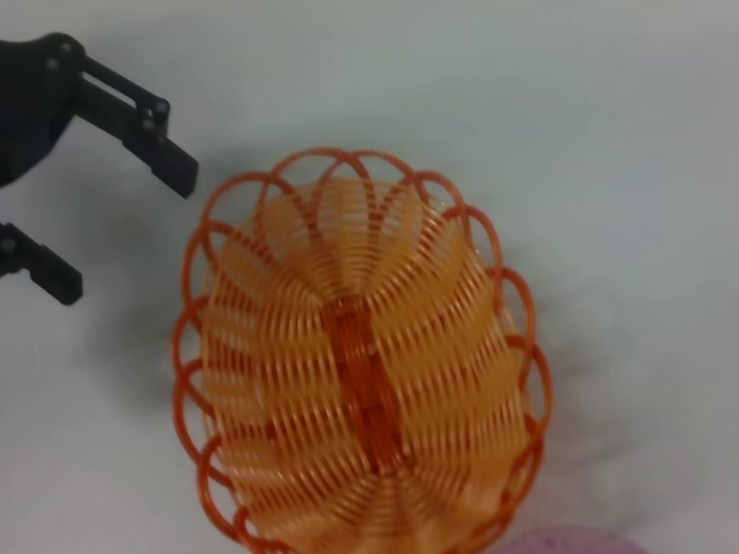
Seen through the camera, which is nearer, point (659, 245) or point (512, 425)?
point (512, 425)

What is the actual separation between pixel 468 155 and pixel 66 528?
22.7 centimetres

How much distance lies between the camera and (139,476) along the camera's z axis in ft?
1.04

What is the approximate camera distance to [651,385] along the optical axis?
1.002ft

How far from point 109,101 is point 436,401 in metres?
0.17

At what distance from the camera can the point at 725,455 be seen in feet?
0.94

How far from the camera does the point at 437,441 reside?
298mm

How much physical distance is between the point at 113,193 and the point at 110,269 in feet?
0.15

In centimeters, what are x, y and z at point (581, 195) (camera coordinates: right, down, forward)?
(9.1, -3.5, 35.9)

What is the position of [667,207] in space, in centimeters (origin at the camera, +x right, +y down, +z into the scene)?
(12.4, -2.9, 34.8)

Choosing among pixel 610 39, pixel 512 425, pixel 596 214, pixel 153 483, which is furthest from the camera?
pixel 610 39

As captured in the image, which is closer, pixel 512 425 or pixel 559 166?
pixel 512 425

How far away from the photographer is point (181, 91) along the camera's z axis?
0.44 metres

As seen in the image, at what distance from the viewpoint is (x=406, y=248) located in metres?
0.34

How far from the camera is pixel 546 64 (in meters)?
0.41

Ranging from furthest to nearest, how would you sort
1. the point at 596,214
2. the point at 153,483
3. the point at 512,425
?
the point at 596,214
the point at 153,483
the point at 512,425

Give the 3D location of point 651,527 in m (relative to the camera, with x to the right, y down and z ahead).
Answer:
(0.094, 0.084, 0.278)

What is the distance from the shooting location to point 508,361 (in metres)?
0.29

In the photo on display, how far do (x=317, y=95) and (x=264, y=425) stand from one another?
18.5cm

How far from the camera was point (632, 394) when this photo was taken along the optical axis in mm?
305

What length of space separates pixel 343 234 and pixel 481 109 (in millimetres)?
102

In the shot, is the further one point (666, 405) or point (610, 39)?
point (610, 39)

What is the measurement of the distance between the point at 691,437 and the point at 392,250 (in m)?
0.13
